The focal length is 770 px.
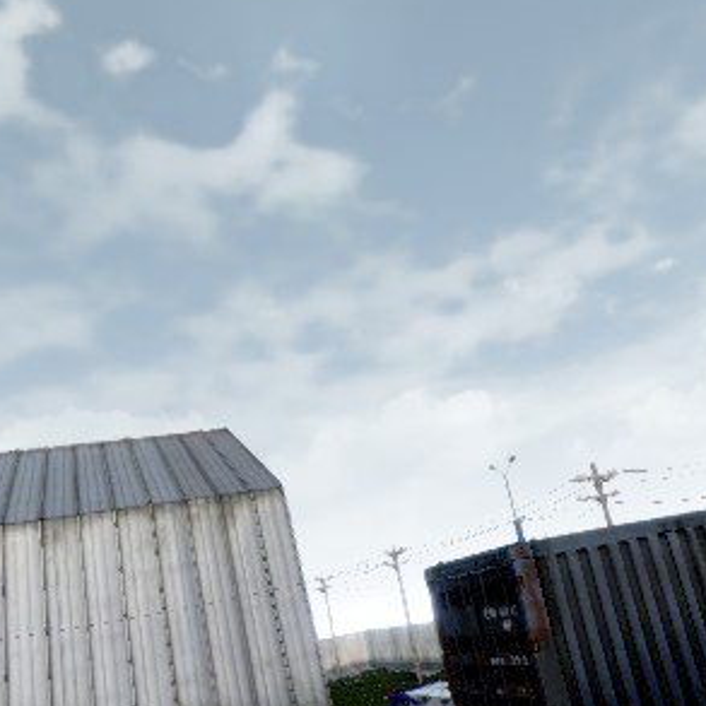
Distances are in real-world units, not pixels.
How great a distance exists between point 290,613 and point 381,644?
4533 centimetres

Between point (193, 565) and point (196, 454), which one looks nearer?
point (193, 565)

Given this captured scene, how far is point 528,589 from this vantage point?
8.74m

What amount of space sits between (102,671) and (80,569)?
401 cm

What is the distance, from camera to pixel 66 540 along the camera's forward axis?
100 ft

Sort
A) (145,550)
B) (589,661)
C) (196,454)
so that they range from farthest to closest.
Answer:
(196,454), (145,550), (589,661)

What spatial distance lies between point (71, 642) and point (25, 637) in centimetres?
165

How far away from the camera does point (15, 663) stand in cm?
2763

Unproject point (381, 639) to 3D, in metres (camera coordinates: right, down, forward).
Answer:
(2.64, 27.62, 72.58)

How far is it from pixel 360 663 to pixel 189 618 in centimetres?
5094

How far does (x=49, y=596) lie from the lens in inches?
1151

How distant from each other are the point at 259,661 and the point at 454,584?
21964mm

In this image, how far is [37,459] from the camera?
40.4m

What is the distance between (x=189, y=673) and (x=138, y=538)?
18.9ft

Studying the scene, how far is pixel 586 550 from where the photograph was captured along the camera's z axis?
9204 millimetres

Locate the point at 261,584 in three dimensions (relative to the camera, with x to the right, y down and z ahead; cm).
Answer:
(-383, 970, 3153)

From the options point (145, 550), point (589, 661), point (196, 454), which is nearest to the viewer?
point (589, 661)

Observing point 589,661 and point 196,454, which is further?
point 196,454

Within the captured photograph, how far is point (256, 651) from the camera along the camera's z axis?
98.3 ft

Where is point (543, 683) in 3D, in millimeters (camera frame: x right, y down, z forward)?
(2078, 3667, 8388)

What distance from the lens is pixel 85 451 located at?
41.6m

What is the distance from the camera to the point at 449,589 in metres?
10.5
